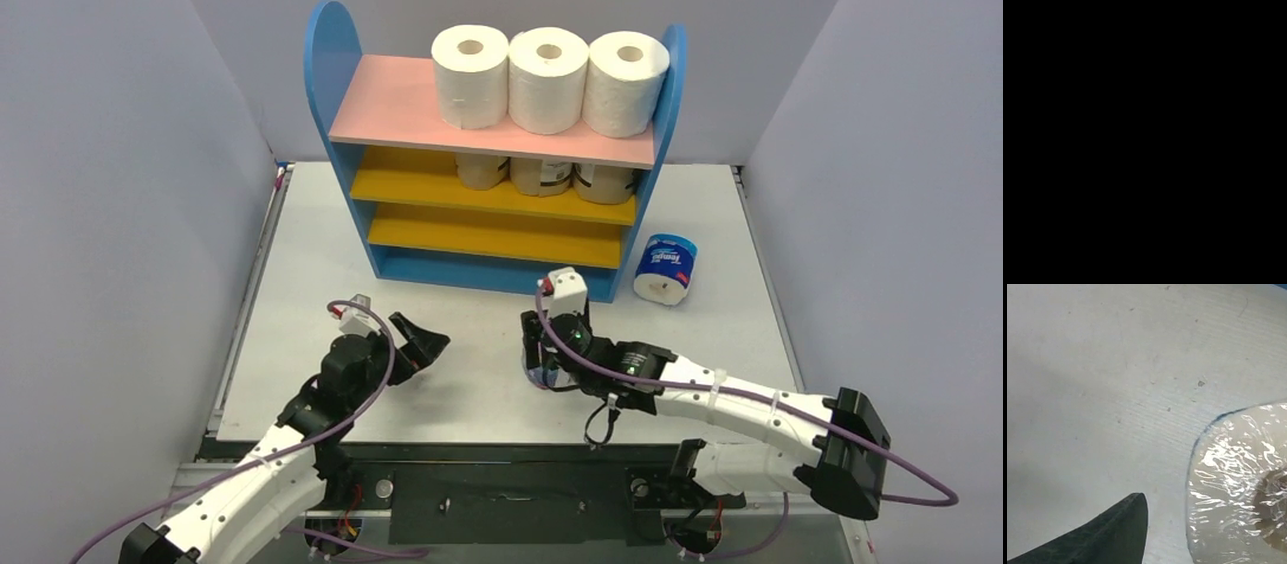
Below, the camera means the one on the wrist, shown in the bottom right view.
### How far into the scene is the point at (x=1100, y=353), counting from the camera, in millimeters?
339 mm.

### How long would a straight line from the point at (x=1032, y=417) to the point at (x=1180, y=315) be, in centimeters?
14.3 cm or so.

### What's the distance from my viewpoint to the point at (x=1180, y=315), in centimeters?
The depth is 32.7 cm.

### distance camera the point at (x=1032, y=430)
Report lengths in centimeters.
The camera is 34.2 cm from the point at (x=1032, y=430).

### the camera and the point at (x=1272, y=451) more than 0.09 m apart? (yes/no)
yes

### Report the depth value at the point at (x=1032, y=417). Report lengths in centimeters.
I'd estimate 34.4 cm.

